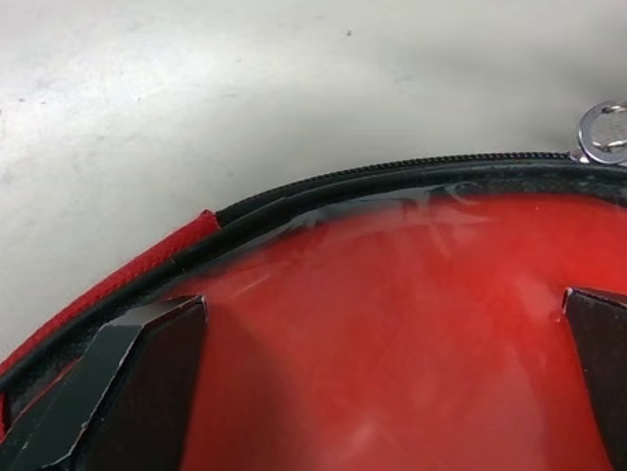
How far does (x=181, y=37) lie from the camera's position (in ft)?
0.580

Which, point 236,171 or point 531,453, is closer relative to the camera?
point 531,453

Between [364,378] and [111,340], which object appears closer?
[111,340]

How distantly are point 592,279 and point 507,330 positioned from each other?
2.1 centimetres

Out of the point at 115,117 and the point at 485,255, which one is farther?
the point at 115,117

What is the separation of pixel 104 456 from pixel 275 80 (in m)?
0.125

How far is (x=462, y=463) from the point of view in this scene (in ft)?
0.282

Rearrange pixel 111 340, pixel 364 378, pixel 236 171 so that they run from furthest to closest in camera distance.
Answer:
1. pixel 236 171
2. pixel 364 378
3. pixel 111 340

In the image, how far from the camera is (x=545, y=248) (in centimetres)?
10.9

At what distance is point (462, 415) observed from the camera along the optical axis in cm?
9.1

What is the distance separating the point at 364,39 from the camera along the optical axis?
0.570ft

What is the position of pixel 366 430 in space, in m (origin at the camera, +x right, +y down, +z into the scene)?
(0.009, 0.033, 0.089)

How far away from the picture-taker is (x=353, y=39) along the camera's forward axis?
0.571ft

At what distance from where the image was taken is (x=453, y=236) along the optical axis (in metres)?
0.111

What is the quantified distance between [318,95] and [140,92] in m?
0.052

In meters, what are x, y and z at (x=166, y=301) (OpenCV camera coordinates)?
(-0.025, 0.011, 0.093)

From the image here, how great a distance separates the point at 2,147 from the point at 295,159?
3.11 inches

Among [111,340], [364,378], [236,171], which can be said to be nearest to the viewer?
[111,340]

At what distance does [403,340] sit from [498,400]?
1.9cm

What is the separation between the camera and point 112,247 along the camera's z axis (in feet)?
0.407

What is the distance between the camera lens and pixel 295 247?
0.357 feet

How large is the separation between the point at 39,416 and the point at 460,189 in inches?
3.50

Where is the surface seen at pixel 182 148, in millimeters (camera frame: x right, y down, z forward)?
(-34, -23, 144)
